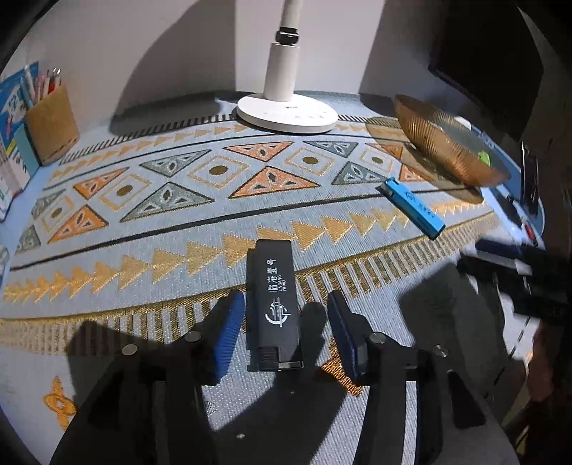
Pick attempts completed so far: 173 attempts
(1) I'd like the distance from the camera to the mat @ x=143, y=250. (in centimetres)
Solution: 13.7
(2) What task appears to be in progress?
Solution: The gripper appears to be positioned to pick up the dark, elongated object.
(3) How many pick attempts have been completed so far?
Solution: 173 attempts
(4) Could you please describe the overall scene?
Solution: A black gripper reaches over a table covered with a cloth or mat bearing triangles and other geometric patterns. A dark, elongated object lies between its fingers, and a blue object lies farther back to the right. A white round base with an upright post and a brown bowl-like container stand toward the rear.
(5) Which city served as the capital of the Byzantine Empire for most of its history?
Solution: Constantinople
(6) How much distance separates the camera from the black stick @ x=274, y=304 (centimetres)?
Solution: 11.6
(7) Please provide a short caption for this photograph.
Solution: Gripper above a patterned tabletop covering
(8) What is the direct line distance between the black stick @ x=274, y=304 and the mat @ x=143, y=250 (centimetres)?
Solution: 10.3
